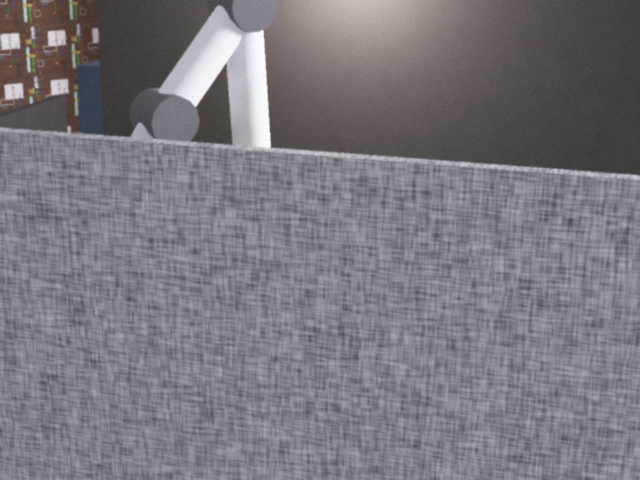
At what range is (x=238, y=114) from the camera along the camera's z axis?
1647 mm

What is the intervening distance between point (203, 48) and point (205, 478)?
0.628 metres

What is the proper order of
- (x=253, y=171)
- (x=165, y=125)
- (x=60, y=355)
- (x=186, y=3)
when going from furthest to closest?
(x=186, y=3)
(x=165, y=125)
(x=60, y=355)
(x=253, y=171)

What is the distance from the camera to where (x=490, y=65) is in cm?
211.5

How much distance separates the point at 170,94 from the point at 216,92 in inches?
29.08

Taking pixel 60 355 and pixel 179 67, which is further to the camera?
pixel 179 67

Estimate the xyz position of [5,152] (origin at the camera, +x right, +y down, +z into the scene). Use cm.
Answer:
(-37.2, -10.4, 126.6)

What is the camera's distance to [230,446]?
129.8cm

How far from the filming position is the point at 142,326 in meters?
1.283

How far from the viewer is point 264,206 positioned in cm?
119.6

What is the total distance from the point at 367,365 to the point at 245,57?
0.600 metres

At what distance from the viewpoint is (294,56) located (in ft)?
7.274

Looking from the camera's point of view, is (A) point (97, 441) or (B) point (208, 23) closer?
(A) point (97, 441)

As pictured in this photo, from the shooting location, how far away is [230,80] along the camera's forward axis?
1638mm

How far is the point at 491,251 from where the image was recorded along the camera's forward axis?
114.0cm

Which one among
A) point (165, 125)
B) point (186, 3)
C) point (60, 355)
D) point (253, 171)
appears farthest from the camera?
point (186, 3)

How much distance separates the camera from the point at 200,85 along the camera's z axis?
5.159 feet

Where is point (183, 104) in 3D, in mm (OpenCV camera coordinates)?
(-197, -196, 1547)

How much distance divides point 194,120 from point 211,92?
741 mm

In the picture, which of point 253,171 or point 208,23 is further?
point 208,23

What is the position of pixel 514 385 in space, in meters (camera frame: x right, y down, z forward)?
(0.214, 0.160, 1.176)

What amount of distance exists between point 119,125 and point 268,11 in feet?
2.822

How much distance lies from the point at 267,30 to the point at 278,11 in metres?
0.046
